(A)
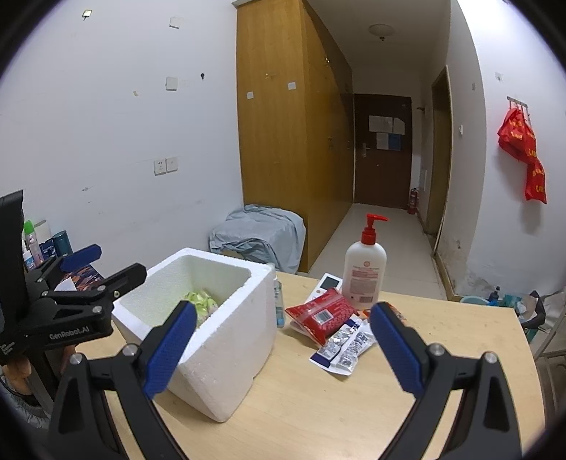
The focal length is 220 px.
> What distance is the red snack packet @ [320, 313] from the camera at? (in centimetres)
35.4 centimeters
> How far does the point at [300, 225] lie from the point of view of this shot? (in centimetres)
168.6 centimeters
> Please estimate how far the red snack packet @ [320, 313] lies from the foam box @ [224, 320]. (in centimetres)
20.2 centimeters
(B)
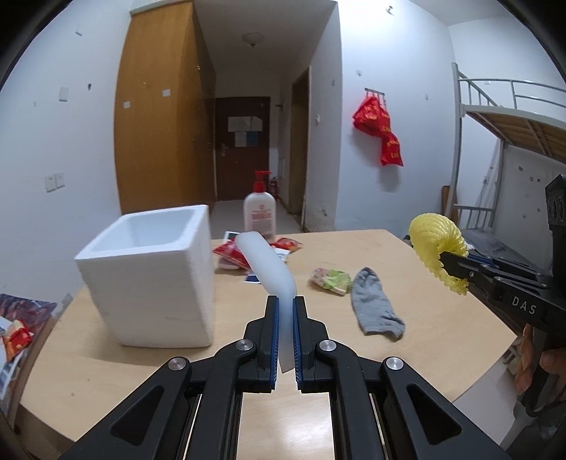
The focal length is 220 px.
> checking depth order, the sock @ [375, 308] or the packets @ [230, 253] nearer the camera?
the sock
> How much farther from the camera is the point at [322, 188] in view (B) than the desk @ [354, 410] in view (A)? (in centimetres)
179.0 centimeters
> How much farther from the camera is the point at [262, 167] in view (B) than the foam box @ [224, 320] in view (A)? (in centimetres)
381.0 centimeters
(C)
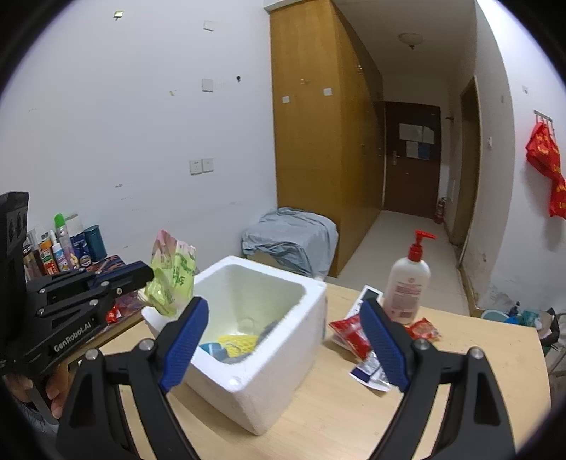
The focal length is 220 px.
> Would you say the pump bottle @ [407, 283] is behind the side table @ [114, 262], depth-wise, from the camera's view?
no
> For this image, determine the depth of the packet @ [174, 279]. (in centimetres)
15.5 centimeters
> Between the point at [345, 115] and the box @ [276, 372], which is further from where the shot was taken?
the point at [345, 115]
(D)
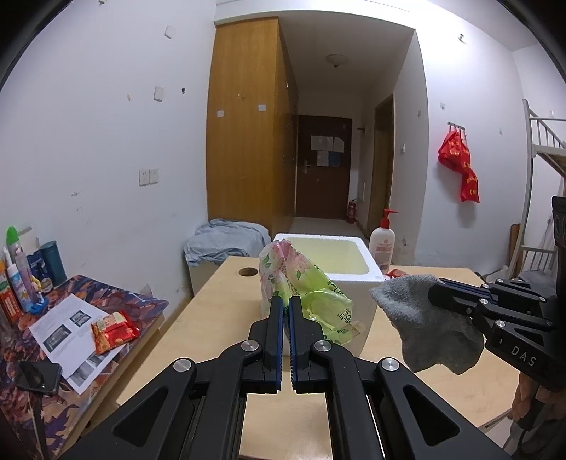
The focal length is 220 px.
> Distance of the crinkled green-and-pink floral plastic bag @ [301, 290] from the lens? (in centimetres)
13.2 centimeters
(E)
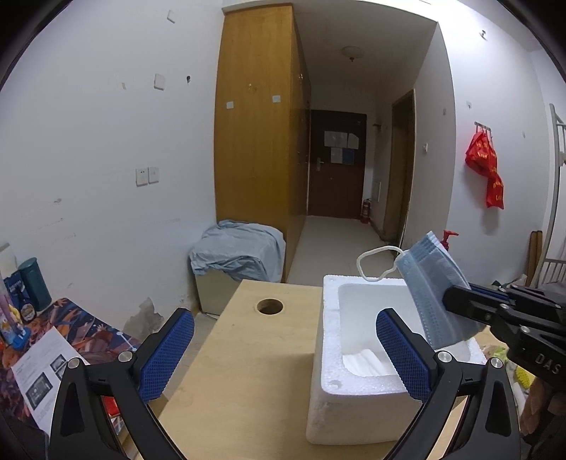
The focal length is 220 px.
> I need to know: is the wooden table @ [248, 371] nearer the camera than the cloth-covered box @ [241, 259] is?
yes
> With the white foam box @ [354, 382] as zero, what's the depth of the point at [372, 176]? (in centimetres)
353.2 centimeters
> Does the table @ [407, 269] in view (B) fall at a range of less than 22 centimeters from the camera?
no
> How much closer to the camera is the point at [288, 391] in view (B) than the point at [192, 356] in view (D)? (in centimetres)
10.4 centimeters
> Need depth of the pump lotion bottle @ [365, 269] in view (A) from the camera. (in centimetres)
38.5 centimeters
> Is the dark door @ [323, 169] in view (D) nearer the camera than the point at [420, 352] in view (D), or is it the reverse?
the point at [420, 352] in view (D)
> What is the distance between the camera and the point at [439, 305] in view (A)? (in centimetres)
39.2 centimeters
